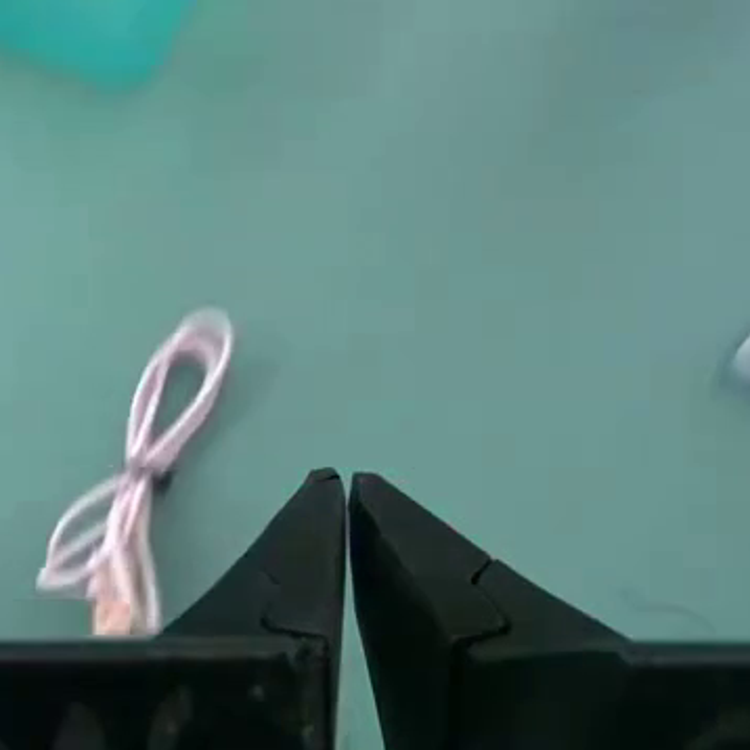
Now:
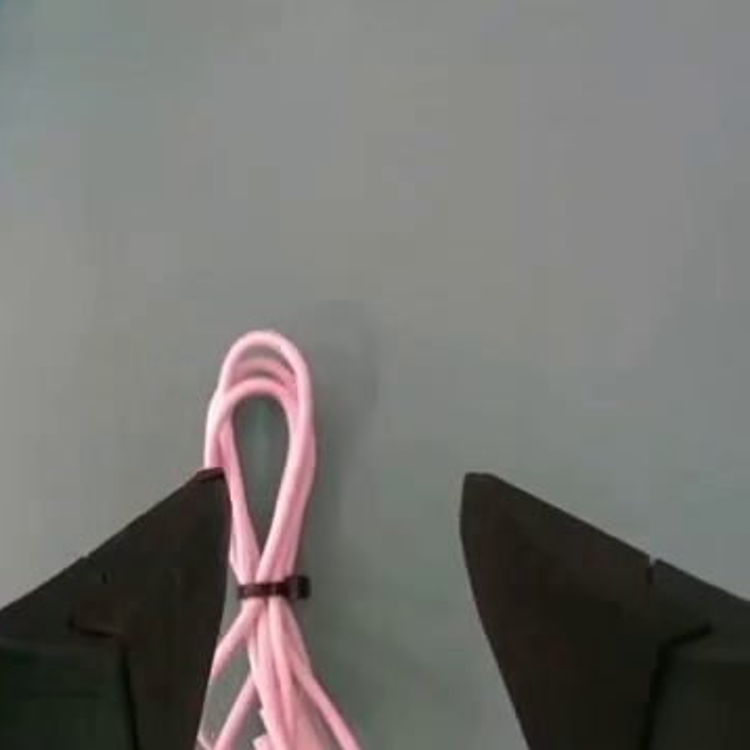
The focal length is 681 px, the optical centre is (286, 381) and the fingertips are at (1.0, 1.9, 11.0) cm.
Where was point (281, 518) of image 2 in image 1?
[176, 431]
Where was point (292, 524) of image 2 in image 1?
[180, 437]
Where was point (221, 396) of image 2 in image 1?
[168, 346]
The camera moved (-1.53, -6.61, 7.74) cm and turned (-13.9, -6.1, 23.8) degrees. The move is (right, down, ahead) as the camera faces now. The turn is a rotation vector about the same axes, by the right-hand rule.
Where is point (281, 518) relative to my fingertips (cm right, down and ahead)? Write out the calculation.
In image 1: (176, 431)
Lens distortion: small
Without the rotation = (176, 431) rotated by (13.9, 6.1, -23.8) degrees = (243, 295)
Shift in y = 295 − 518 = -223 px
Pixels from centre = 295 − 381 = -86 px
Depth = (focal length × move down − pixels from centre × move ahead) ÷ shift = (681 × (-6.61) − (-86) × 7.74) ÷ (-223) = (-4501.41 − (-665.64)) ÷ (-223) = -3835.77 ÷ (-223) = 17.2 cm
Right of the camera = (x − centre x) × depth ÷ focal length = (281 − 286) × 17.2 ÷ 681 = -0.1 cm
Down from the camera = (y − centre y) × depth ÷ focal length = (518 − 381) × 17.2 ÷ 681 = 3.5 cm
Offset = (right, down, depth) − fingertips = (-0.1, 3.5, 17.2) − (1.0, 1.9, 11.0) = (-1.1, 1.6, 6.2) cm
Between the fingers? no
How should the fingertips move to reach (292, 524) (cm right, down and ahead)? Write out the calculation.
In image 1: (180, 437)
Lens distortion: small
Without the rotation = (180, 437) rotated by (13.9, 6.1, -23.8) degrees = (249, 299)
Shift in y = 299 − 524 = -225 px
Pixels from centre = 299 − 381 = -82 px
Depth = (focal length × move down − pixels from centre × move ahead) ÷ shift = (681 × (-6.61) − (-82) × 7.74) ÷ (-225) = (-4501.41 − (-634.68)) ÷ (-225) = -3866.73 ÷ (-225) = 17.2 cm
Right of the camera = (x − centre x) × depth ÷ focal length = (292 − 286) × 17.2 ÷ 681 = 0.2 cm
Down from the camera = (y − centre y) × depth ÷ focal length = (524 − 381) × 17.2 ÷ 681 = 3.6 cm
Offset = (right, down, depth) − fingertips = (0.2, 3.6, 17.2) − (1.0, 1.9, 11.0) = (-0.8, 1.7, 6.2) cm
Between the fingers? no
